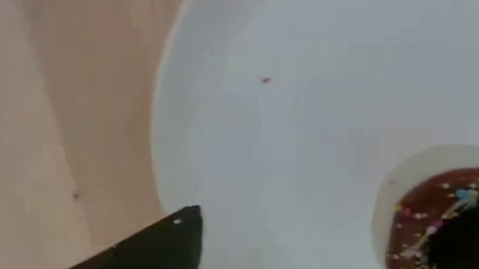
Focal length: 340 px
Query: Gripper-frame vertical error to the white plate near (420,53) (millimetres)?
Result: Go 47 mm up.
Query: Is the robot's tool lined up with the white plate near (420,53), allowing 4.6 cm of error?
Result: Nope
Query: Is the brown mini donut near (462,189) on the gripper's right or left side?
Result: I'd say right.
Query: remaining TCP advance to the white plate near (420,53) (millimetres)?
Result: 34 mm ahead.
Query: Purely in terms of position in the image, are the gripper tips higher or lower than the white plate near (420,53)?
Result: The gripper tips are lower in the image.
